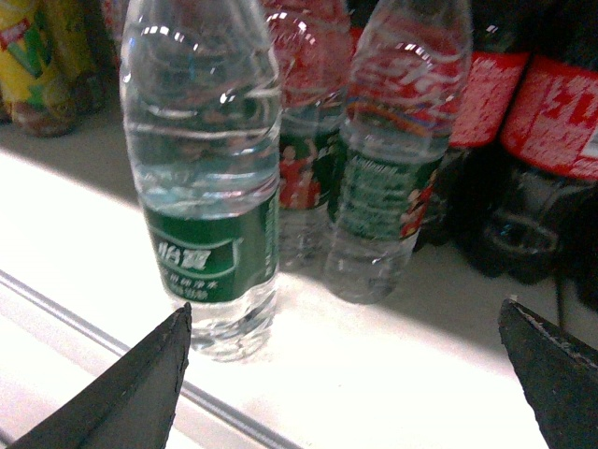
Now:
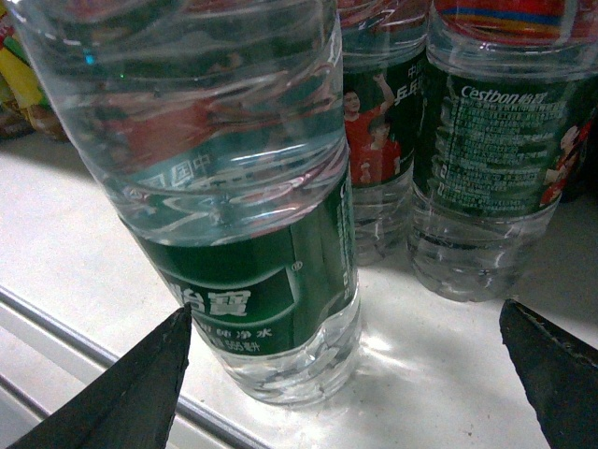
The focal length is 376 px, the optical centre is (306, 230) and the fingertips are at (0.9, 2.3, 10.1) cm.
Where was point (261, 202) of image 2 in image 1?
[223, 200]
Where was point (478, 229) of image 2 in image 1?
[364, 248]
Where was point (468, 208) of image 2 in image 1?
[357, 232]
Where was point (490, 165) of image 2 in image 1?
[368, 205]
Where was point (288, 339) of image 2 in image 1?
[226, 291]
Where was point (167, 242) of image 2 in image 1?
[163, 212]
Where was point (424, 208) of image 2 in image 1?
[332, 230]
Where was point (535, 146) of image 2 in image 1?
[393, 198]
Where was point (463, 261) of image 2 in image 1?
[355, 271]
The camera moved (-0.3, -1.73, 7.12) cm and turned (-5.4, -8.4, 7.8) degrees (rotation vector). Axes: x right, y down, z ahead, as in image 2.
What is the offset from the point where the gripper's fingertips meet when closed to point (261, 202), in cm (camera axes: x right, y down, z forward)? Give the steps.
In image 1: (223, 200)
Lens distortion: small
With the camera's turn undone = (223, 200) rotated by (5.4, 8.4, -7.8) degrees = (273, 173)
Parallax in y = 173 − 202 = -29 px
Pixels from centre = 173 − 230 = -57 px
Depth = (focal length × move down − pixels from centre × move ahead) ÷ parallax = (376 × (-1.73) − (-57) × 7.12) ÷ (-29) = (-650.48 − (-405.84)) ÷ (-29) = -244.64 ÷ (-29) = 8.4 cm
Right of the camera = (x − centre x) × depth ÷ focal length = (261 − 306) × 8.4 ÷ 376 = -1.0 cm
Down from the camera = (y − centre y) × depth ÷ focal length = (202 − 230) × 8.4 ÷ 376 = -0.6 cm
From the fingertips = (right, down, depth) − fingertips = (-1.0, -0.6, 8.4) − (0.9, 2.3, 10.1) = (-1.9, -2.9, -1.7) cm
Between the fingers? no
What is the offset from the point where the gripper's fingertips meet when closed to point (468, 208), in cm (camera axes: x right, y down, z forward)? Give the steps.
In image 1: (357, 232)
Lens distortion: small
With the camera's turn undone = (357, 232) rotated by (5.4, 8.4, -7.8) degrees = (412, 185)
Parallax in x = 412 − 468 = -56 px
Pixels from centre = 412 − 306 = 106 px
Depth = (focal length × move right − pixels from centre × move ahead) ÷ parallax = (376 × (-0.3) − 106 × 7.12) ÷ (-56) = (-112.8 − 754.72) ÷ (-56) = -867.52 ÷ (-56) = 15.5 cm
Right of the camera = (x − centre x) × depth ÷ focal length = (468 − 306) × 15.5 ÷ 376 = 6.7 cm
Down from the camera = (y − centre y) × depth ÷ focal length = (208 − 230) × 15.5 ÷ 376 = -0.9 cm
From the fingertips = (right, down, depth) − fingertips = (6.7, -0.9, 15.5) − (0.9, 2.3, 10.1) = (5.8, -3.2, 5.4) cm
Between the fingers? no
